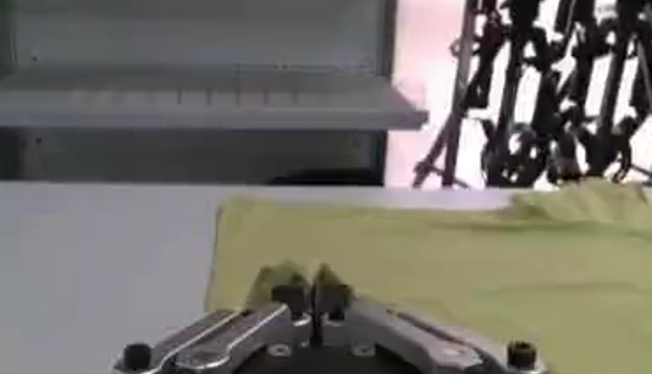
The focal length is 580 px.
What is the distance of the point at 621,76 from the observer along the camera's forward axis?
1.364 meters

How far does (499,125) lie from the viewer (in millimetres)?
1266

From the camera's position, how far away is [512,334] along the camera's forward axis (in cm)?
38.6

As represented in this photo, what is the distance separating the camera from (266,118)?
1.087m

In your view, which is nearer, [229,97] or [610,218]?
[610,218]

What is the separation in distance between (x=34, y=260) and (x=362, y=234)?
0.853 feet

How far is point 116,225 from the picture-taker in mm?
482

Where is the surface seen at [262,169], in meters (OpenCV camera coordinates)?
(-0.161, -0.045, 1.447)

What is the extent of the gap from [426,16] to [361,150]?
37.9 cm

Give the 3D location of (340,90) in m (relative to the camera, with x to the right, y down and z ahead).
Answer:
(0.028, -0.209, 1.246)

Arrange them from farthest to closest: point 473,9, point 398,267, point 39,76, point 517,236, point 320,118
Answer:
1. point 39,76
2. point 320,118
3. point 473,9
4. point 517,236
5. point 398,267

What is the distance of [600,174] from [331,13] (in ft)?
2.417

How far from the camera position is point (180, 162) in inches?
55.32

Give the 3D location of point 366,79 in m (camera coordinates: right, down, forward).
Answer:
(0.092, -0.253, 1.363)

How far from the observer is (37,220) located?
1.563ft

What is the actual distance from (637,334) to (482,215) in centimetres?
17.6

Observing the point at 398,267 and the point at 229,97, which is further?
the point at 229,97

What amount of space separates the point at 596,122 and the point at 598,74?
110mm

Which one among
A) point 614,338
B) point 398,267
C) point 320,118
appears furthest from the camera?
point 320,118

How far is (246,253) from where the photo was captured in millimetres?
454

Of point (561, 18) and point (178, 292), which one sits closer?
point (178, 292)

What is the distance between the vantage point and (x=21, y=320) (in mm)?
354

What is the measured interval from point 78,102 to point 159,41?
0.332m
